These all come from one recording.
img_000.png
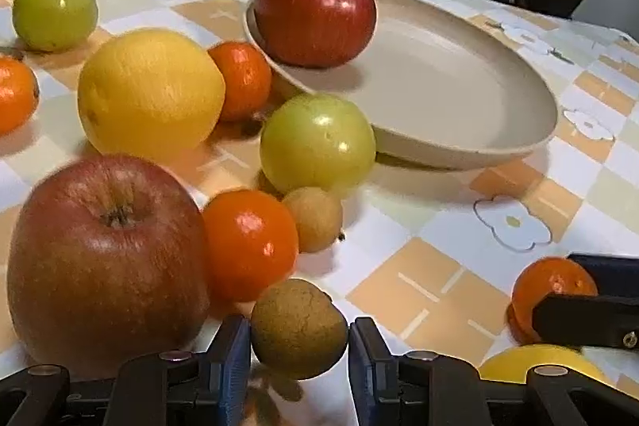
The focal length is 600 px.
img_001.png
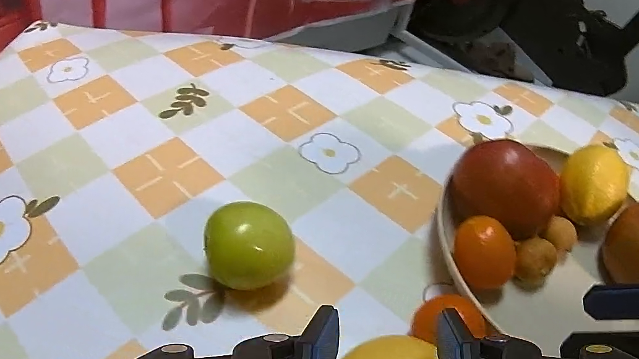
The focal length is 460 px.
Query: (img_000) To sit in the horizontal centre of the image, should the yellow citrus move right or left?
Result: right
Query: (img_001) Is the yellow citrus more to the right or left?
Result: right
